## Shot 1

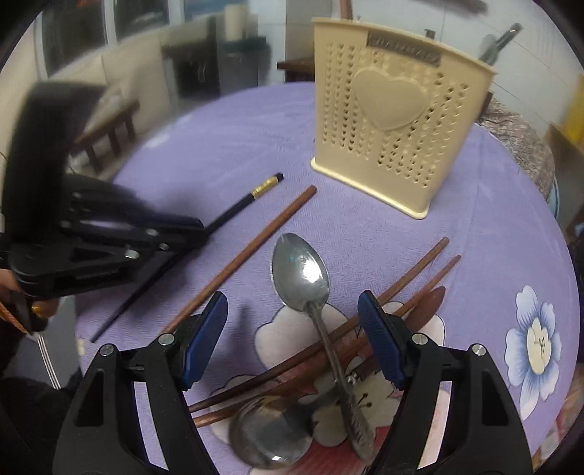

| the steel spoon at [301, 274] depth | 5.6 in |
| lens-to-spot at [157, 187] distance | 8.5 in |
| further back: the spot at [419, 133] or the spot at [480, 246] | the spot at [480, 246] |
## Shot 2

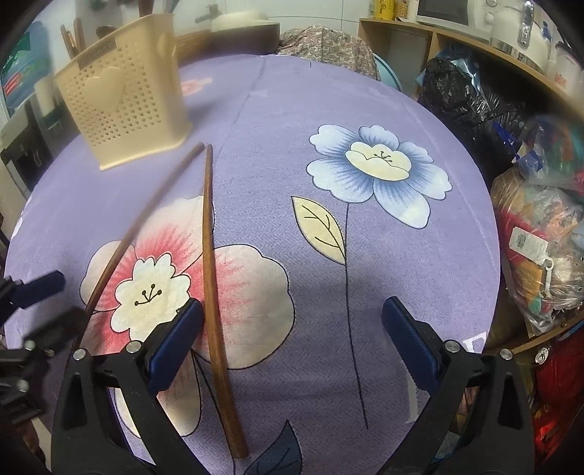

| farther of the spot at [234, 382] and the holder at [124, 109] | the holder at [124, 109] |
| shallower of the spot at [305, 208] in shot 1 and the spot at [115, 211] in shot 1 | the spot at [115, 211] in shot 1 |
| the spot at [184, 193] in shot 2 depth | 6.6 in |
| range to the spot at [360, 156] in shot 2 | 7.6 in |
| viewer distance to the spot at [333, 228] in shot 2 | 5.7 in |
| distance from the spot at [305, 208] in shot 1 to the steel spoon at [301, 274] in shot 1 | 2.9 in |
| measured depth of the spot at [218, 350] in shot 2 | 3.9 in |
